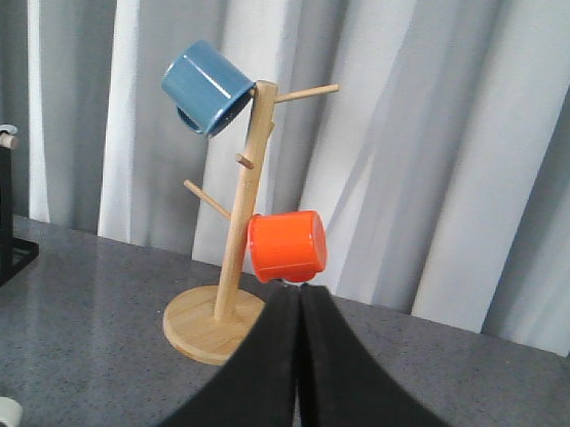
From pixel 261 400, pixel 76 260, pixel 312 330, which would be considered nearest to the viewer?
pixel 261 400

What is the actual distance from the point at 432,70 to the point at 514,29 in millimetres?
92

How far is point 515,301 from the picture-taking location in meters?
0.679

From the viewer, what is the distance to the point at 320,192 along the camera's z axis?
645 millimetres

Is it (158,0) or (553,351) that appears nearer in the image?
(158,0)

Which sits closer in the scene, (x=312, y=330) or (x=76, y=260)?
(x=312, y=330)

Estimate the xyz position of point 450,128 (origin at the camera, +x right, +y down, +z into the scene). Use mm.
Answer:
(205, -105, 622)

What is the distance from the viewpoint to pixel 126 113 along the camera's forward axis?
24.87 inches

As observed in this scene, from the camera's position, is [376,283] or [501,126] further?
[376,283]

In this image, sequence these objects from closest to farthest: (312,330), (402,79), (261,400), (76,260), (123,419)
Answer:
(261,400), (312,330), (123,419), (402,79), (76,260)

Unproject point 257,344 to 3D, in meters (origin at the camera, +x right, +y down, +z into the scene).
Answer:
(-0.005, 0.022, 0.087)

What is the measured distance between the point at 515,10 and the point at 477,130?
0.437 ft

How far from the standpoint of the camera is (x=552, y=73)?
0.533 metres

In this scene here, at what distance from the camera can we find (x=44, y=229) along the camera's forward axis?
70.6 cm

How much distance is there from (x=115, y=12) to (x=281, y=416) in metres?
0.613

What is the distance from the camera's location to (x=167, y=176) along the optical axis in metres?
0.707

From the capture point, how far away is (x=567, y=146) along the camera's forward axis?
0.592 m

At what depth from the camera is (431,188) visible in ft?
2.144

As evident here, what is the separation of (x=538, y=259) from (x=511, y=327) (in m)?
0.108

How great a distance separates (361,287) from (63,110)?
460 mm

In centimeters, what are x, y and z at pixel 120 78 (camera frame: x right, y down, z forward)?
(-19.8, -16.3, 61.4)

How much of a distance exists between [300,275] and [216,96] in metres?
0.199

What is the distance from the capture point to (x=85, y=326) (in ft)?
1.817
